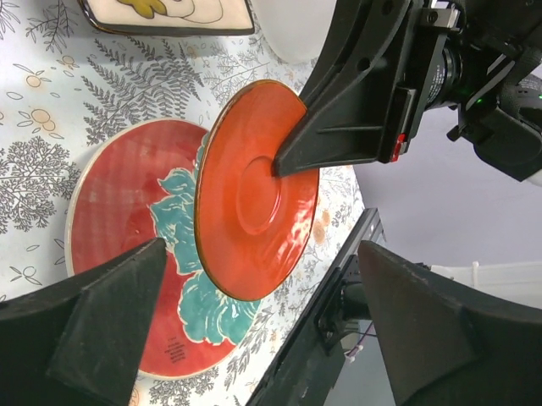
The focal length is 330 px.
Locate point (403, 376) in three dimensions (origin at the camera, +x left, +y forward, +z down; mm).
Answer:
(-43, 102, 53)

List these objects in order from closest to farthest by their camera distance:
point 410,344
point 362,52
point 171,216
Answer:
point 410,344 < point 362,52 < point 171,216

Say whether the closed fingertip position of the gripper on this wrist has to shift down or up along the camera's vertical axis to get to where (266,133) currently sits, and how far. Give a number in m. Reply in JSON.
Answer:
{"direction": "up", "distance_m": 0.057}

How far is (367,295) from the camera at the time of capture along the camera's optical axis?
5.40 inches

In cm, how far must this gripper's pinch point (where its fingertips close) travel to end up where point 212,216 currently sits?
2.5

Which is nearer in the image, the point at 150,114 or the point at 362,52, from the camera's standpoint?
the point at 362,52

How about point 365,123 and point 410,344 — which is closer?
point 410,344

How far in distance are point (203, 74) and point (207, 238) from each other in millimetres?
276

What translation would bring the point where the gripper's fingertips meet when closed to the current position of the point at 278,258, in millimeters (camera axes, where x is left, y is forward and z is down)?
(-10, 55, 14)

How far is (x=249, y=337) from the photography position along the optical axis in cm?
36.8

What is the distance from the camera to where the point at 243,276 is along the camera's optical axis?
6.95 inches

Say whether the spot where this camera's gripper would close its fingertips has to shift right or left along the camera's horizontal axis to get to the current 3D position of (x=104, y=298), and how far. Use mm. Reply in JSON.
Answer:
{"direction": "left", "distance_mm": 44}

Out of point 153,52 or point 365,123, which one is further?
point 153,52

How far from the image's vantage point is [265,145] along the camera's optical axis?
183 mm

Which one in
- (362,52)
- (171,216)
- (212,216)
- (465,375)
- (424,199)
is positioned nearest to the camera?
(465,375)

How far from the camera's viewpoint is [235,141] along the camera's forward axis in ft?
0.52

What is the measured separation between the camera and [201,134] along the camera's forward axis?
313 mm

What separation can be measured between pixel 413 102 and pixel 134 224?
0.22 meters

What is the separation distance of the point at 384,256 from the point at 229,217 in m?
0.08

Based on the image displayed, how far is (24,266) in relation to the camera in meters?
0.21

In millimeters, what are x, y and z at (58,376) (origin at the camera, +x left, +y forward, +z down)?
(46, 73, 38)

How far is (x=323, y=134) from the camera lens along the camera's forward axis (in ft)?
0.68

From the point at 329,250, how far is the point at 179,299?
334mm

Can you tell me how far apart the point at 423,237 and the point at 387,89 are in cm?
64.1

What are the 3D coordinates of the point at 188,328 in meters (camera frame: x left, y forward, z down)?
(0.065, 0.283, 0.105)

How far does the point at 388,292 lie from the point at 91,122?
0.800 ft

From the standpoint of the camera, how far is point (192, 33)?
0.29 m
